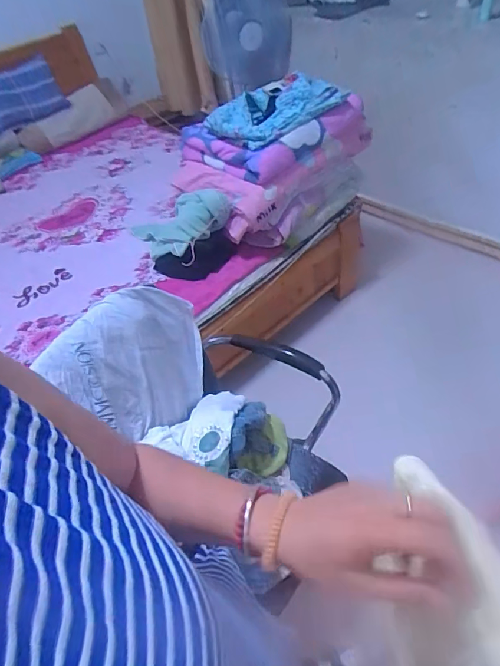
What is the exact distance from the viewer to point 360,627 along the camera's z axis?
3.749 ft

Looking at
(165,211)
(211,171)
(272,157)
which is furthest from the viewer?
(165,211)

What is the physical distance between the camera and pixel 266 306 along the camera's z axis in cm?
176.4

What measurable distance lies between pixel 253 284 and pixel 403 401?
4.257ft

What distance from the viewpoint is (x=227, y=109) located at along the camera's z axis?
1591 millimetres

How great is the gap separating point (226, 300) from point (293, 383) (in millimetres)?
628

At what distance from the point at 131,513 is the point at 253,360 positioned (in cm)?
153.1

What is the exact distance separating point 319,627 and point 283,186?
55.84 inches

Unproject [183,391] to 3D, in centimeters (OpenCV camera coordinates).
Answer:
(-16.6, 14.4, 106.4)

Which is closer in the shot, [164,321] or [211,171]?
[164,321]

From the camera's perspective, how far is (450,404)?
2.337 m

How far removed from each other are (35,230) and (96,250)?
495 millimetres

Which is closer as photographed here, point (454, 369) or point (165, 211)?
point (165, 211)

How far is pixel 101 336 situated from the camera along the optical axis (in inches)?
36.03

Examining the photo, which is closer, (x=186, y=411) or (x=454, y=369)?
(x=186, y=411)

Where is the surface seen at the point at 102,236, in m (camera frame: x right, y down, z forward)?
(-0.706, -0.461, 2.052)

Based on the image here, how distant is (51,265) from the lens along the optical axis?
2061mm

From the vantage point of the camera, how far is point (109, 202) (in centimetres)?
235.5

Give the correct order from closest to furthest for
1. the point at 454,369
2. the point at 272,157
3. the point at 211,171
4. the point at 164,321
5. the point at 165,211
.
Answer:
the point at 164,321 < the point at 272,157 < the point at 211,171 < the point at 165,211 < the point at 454,369

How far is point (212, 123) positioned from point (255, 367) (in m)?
0.987

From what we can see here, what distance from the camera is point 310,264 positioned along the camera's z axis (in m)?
1.930

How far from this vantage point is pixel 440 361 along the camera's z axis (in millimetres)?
2352

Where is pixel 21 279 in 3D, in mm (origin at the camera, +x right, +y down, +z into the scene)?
(-1077, -252, 2024)
